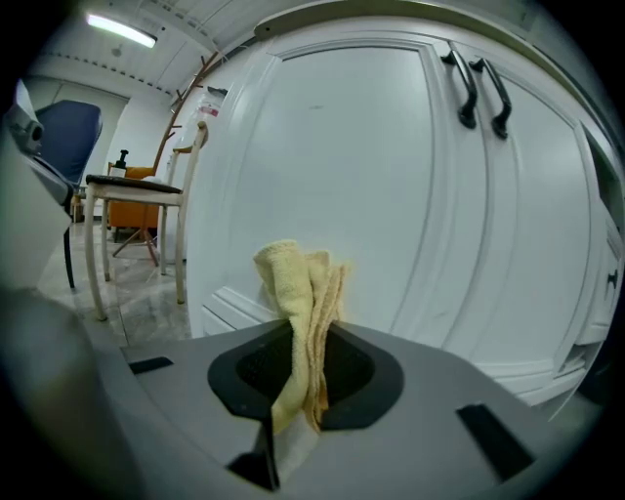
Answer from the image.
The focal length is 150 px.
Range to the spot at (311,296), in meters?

~0.094 meters

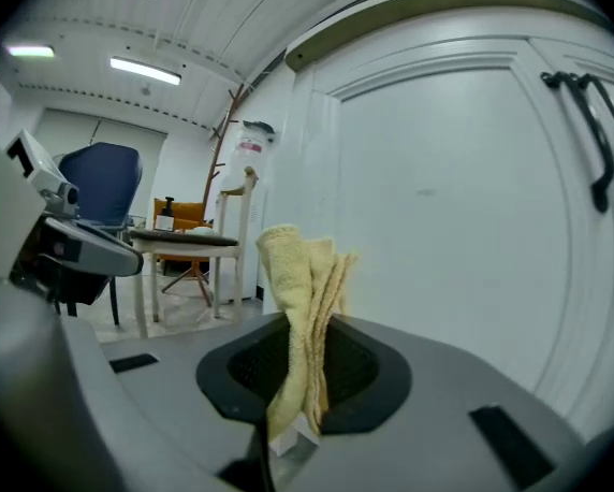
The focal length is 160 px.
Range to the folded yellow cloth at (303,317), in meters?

~0.090 meters

